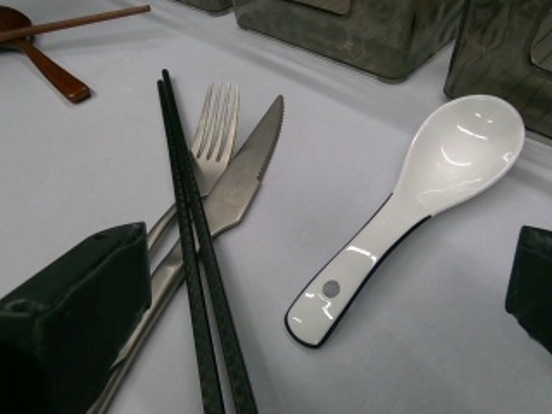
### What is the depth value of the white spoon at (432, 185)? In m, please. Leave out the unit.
0.152

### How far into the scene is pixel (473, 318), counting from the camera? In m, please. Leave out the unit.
0.126

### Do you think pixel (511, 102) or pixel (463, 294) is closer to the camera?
pixel (463, 294)

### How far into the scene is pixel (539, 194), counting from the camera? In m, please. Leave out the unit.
0.154

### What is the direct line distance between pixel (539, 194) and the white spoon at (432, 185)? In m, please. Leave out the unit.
0.048

